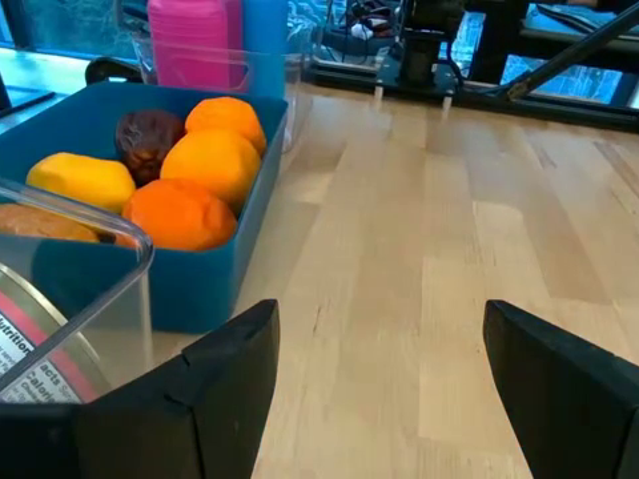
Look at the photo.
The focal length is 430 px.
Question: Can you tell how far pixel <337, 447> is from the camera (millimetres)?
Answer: 233 millimetres

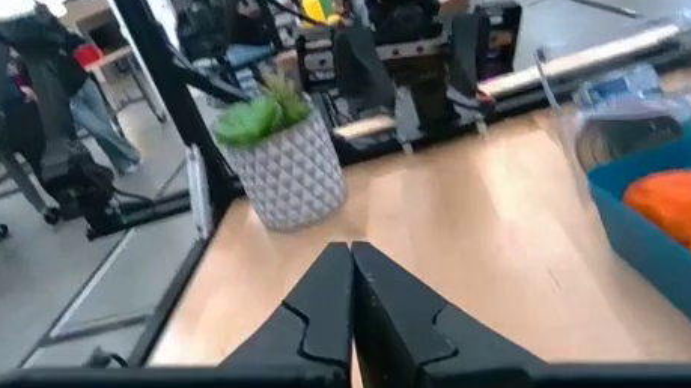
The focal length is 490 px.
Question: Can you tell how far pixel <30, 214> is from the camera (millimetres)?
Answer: 4399 millimetres

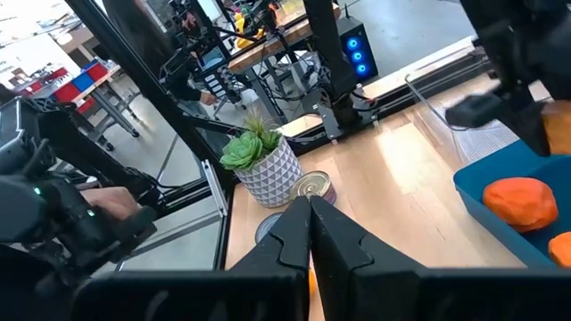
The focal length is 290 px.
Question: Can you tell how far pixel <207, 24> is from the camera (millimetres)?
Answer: 1917 millimetres

